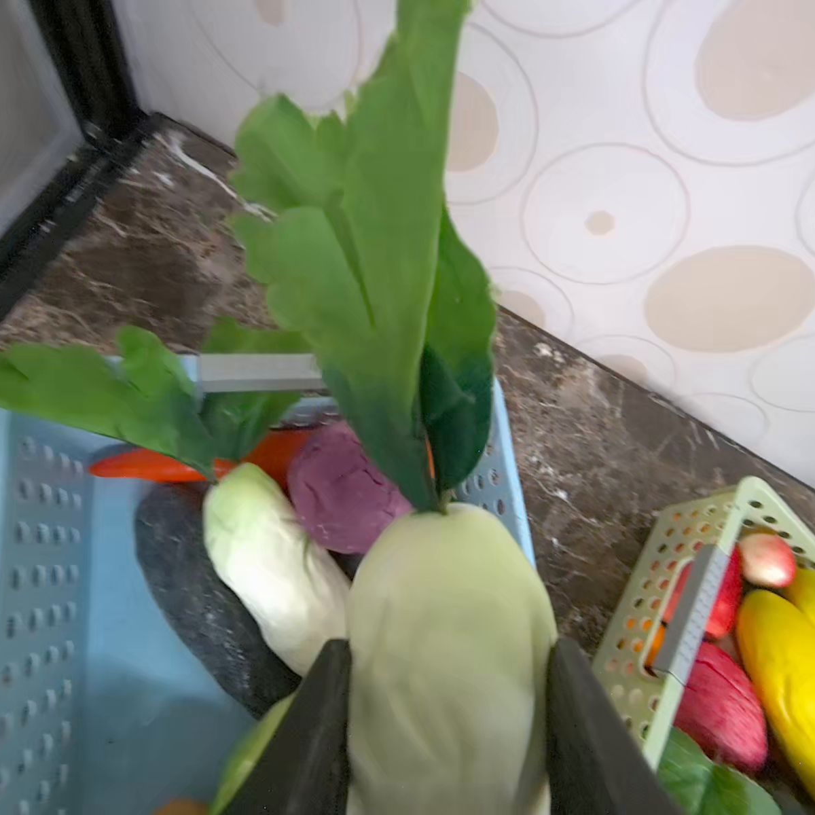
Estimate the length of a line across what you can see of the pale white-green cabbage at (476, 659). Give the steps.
Real span ≈ 3.6 cm
Edge pixels: (352, 659), (547, 660)
Apparent span = sqrt((547 - 352)^2 + (660 - 659)^2) = 195 px
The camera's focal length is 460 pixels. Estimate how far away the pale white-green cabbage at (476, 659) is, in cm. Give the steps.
Distance = focal length * real span / apparent span = 460 * 3.6 / 195 = 8.5 cm
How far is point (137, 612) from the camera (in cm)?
22.7
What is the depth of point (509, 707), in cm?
7.7
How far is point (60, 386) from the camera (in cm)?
16.2
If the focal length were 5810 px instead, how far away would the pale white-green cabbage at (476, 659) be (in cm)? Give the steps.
Distance = focal length * real span / apparent span = 5810 * 3.6 / 195 = 107.3 cm
